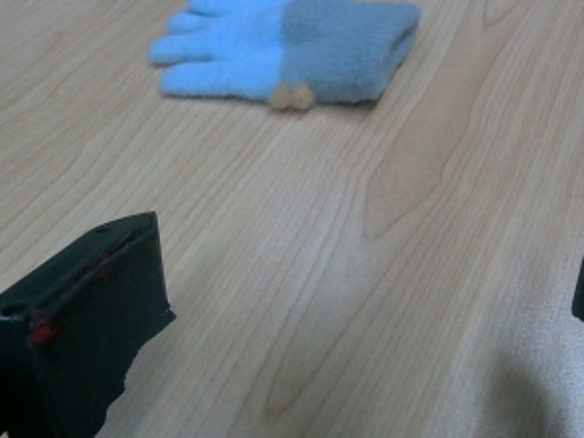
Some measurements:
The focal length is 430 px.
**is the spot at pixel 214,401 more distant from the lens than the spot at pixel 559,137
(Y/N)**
N

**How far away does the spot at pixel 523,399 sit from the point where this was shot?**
About 10.0 centimetres

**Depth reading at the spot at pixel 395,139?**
About 16.0 centimetres

